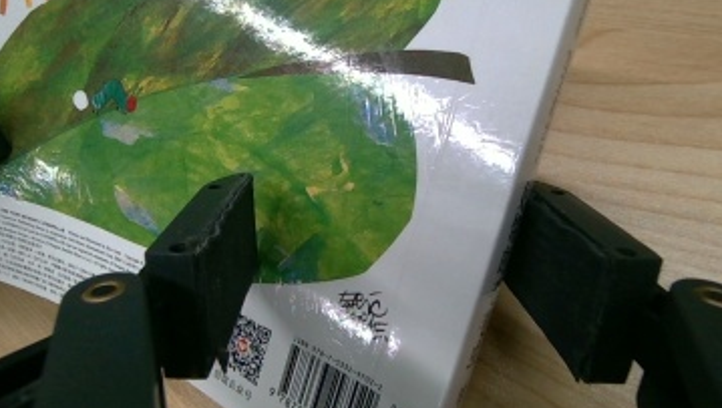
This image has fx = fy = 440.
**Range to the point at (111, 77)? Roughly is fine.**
The point at (111, 77) sits 11 centimetres from the camera.

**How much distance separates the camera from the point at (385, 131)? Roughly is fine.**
From the viewpoint of this photo, the point at (385, 131) is 9 centimetres away.

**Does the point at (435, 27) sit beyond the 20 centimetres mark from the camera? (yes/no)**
no

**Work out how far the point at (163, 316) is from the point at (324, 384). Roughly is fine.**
distance from the point at (163, 316) to the point at (324, 384) is roughly 4 centimetres

